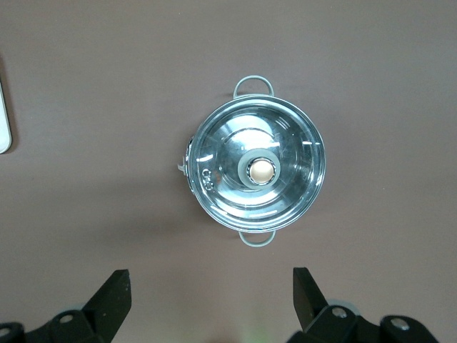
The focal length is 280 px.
What's the range from the camera to the lidded pot at 255,170 (centimeters)? Answer in JSON.
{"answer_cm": 43.2}
i wonder if the lidded pot at 255,170 is wider than 15 centimeters
Answer in JSON.
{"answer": true}
